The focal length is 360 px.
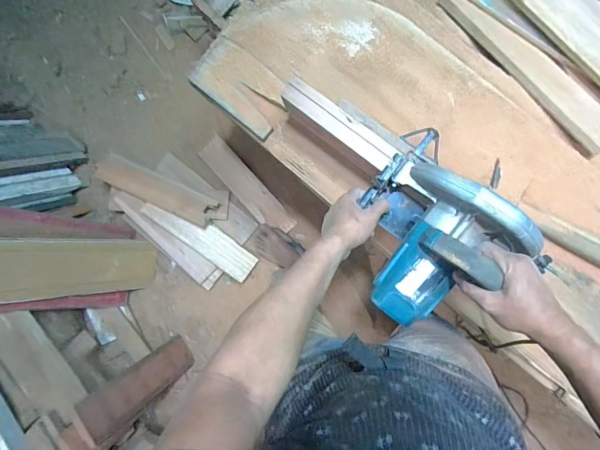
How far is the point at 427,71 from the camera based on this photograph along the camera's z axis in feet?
2.285

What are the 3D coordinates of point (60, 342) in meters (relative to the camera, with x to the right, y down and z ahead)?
(-0.816, 0.402, 1.210)

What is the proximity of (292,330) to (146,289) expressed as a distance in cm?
117.6

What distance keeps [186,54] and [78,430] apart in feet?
4.208

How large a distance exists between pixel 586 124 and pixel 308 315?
68.9 cm

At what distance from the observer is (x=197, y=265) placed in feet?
4.364

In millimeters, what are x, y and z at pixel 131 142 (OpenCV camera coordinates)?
(-656, -321, 1379)

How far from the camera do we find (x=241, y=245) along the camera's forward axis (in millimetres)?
1337

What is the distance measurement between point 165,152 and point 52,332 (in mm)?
727

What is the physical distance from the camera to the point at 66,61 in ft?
4.525

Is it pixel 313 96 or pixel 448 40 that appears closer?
pixel 313 96

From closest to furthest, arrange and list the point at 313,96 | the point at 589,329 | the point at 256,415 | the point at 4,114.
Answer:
the point at 256,415, the point at 313,96, the point at 589,329, the point at 4,114

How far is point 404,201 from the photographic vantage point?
59.4 cm

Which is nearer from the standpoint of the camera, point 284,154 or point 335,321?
point 284,154

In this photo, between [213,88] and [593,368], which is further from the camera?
[213,88]

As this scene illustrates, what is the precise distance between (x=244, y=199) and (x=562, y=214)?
969mm

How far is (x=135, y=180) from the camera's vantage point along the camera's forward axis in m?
1.353

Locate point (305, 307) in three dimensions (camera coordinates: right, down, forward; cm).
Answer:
(0.6, 10.0, 42.9)

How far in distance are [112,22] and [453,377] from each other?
5.164ft

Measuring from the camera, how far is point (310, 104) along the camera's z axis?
0.608 meters

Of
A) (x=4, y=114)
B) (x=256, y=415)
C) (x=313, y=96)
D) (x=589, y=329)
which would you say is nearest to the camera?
(x=256, y=415)

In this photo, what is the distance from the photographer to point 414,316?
51.8cm

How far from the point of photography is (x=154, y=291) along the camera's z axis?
4.619 ft
